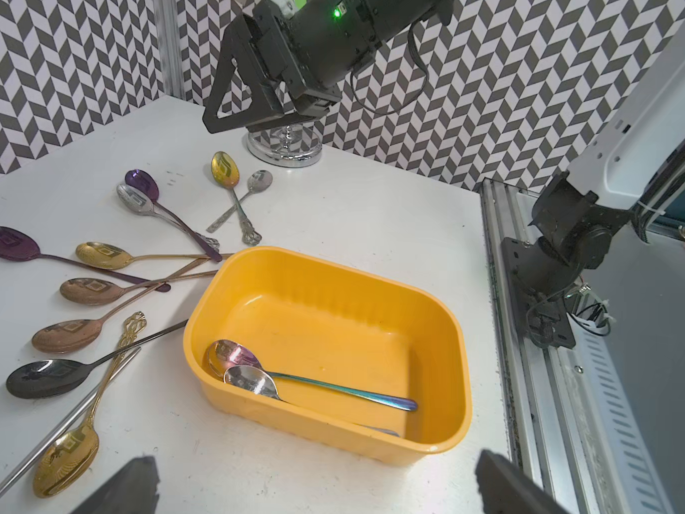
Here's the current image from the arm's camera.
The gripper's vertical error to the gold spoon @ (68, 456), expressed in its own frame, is 14.0 cm down.
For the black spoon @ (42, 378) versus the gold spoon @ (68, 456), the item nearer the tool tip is the gold spoon.
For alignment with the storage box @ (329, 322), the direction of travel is right.
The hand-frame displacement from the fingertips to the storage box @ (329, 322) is 3.9 cm right, 13.6 cm down and 25.5 cm forward.
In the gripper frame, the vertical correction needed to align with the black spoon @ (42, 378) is 11.5 cm down.
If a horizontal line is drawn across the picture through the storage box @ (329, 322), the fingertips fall below it.
